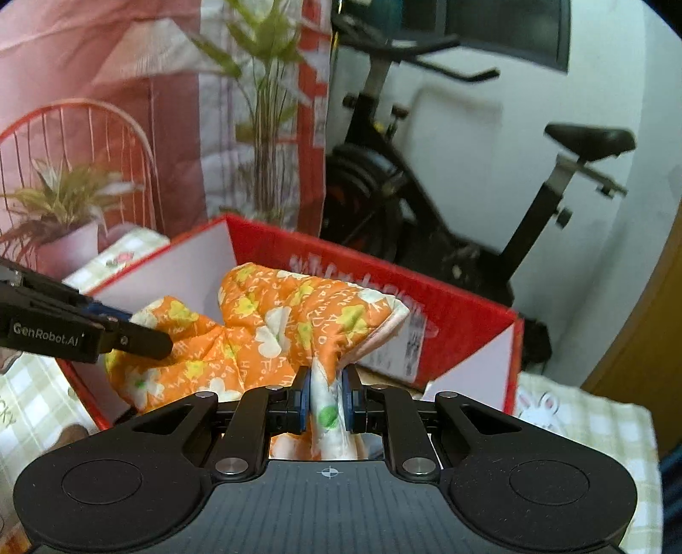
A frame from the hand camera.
(1) Point to a black exercise bike, then give the depth in mm.
Solution: (x=420, y=204), 874 mm
(2) What's the z-distance of the open red cardboard box seen at (x=469, y=307) from the camera (mm)? Digits only.
Solution: 232
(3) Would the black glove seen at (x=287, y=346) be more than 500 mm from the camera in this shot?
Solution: not in view
